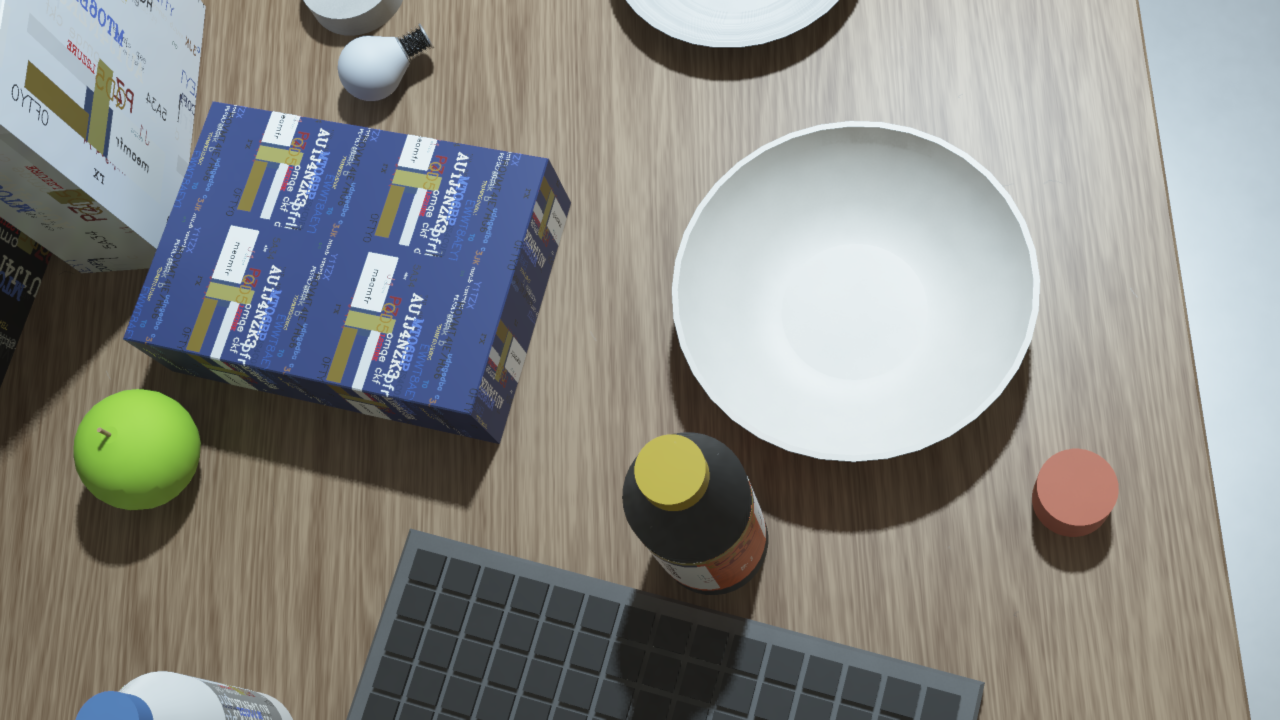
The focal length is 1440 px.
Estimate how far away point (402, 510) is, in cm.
77.1
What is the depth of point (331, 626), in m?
0.757
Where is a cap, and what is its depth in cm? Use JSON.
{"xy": [1074, 492], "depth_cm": 68.7}
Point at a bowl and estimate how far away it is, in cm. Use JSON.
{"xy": [855, 291], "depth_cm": 76.3}
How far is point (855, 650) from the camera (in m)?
0.695
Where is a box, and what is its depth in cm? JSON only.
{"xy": [354, 268], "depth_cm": 75.6}
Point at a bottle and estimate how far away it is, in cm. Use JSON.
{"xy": [696, 512], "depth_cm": 61.2}
